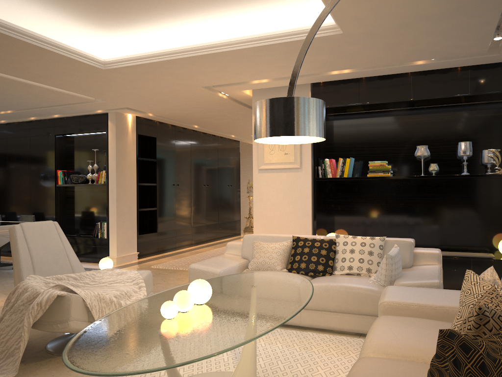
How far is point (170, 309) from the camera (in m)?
2.21
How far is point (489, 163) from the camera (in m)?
5.18
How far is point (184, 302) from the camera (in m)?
2.33
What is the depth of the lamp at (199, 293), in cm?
254.1
